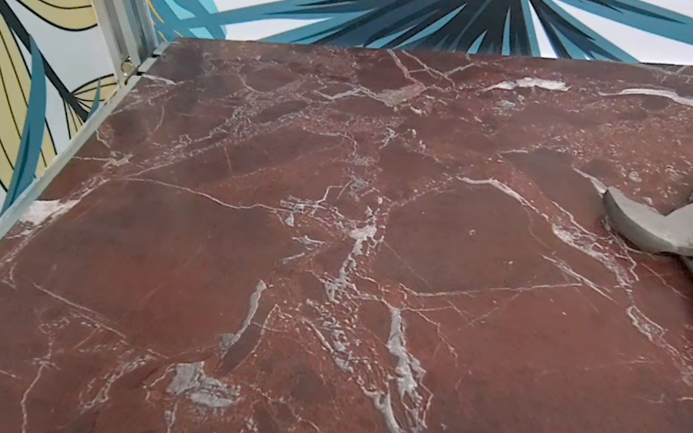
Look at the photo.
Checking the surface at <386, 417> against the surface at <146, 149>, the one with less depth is the surface at <386, 417>.
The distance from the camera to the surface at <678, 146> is 321 millimetres.
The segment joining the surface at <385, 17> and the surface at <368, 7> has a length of 16 millimetres.
